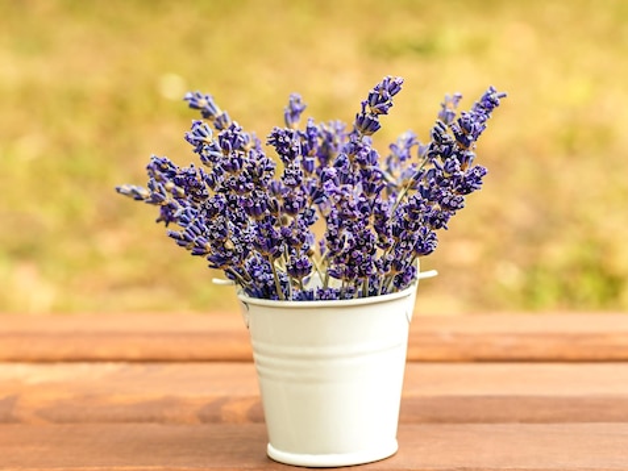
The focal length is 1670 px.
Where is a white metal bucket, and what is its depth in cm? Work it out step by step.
Location: (331, 375)
Opposite edges: (325, 466), (335, 301)
Size in the image = √((335 - 325)² + (466 - 301)²) = 165 px
Actual size ≈ 7.1 cm
Depth = focal length × actual size / size in the image = 1670 × 7.1 / 165 = 71.9 cm
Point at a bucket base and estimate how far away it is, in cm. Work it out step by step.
Location: (333, 457)
Opposite edges: (270, 458), (396, 451)
Size in the image = √((396 - 270)² + (458 - 451)²) = 126 px
Actual size ≈ 5.4 cm
Depth = focal length × actual size / size in the image = 1670 × 5.4 / 126 = 71.6 cm
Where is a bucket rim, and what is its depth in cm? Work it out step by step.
Location: (328, 301)
Opposite edges: (238, 299), (414, 292)
Size in the image = √((414 - 238)² + (299 - 292)²) = 176 px
Actual size ≈ 7.4 cm
Depth = focal length × actual size / size in the image = 1670 × 7.4 / 176 = 70.2 cm
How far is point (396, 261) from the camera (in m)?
0.70
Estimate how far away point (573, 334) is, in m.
0.93
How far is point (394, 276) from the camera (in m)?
0.72
